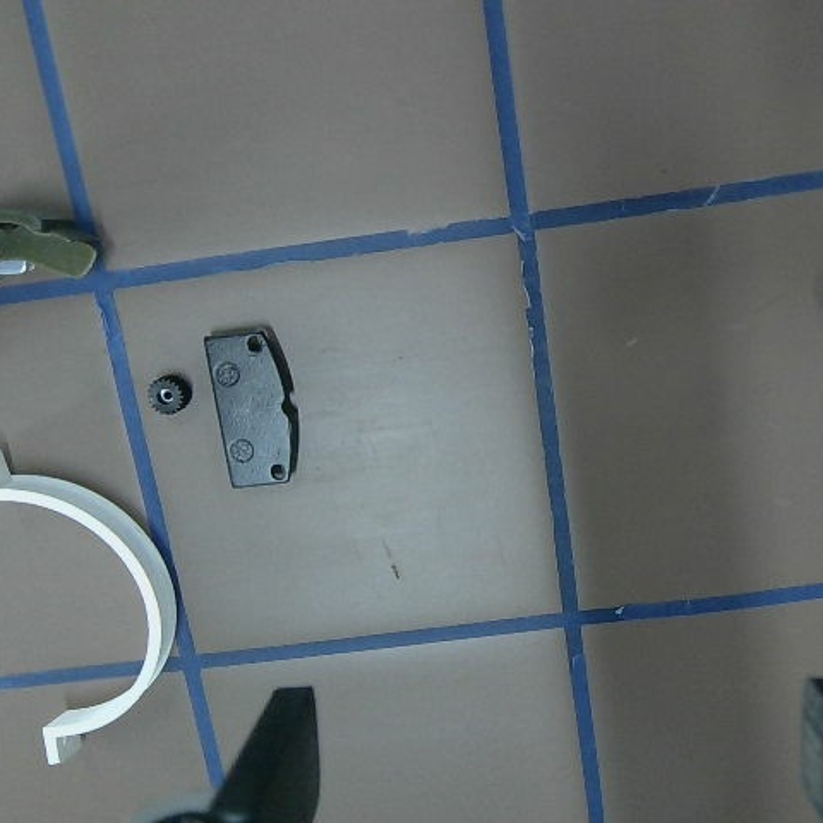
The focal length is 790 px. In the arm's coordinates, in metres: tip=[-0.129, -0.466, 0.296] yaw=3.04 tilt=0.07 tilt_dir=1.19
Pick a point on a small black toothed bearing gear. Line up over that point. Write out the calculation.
Small black toothed bearing gear: pixel (168, 393)
Spot straight below the gripper: (526, 418)
Error right in the picture ~ -0.206 m
Error up in the picture ~ 0.019 m
Picture right, in the arm's axes = (cos(yaw), sin(yaw)) = (cos(3.04), sin(3.04)) = (-0.995, 0.101)
Picture up, in the arm's axes = (-sin(yaw), cos(yaw)) = (-0.101, -0.995)
Move = error right * picture right + error up * picture up = -0.206 * (-0.995, 0.101) + 0.019 * (-0.101, -0.995) = (0.203, -0.040) m
New position = tip + move = (-0.129, -0.466) + (0.203, -0.040) = (0.074, -0.506) m
Length of the move = sqrt(0.203**2 + (-0.040)**2) = 0.207 m
Lined up to begin with (within 0.02 m)? 0.207 >= 0.02, so no
